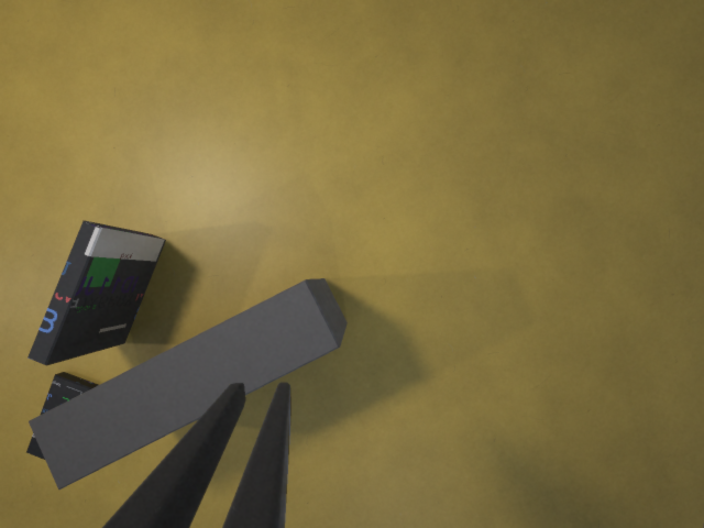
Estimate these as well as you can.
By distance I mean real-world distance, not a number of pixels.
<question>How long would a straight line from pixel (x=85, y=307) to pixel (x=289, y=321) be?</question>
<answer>128 mm</answer>
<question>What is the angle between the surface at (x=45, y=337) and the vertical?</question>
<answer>90°</answer>
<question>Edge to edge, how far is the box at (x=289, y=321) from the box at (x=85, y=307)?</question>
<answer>23 mm</answer>
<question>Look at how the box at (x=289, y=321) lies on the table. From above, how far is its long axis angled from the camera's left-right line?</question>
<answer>27°</answer>
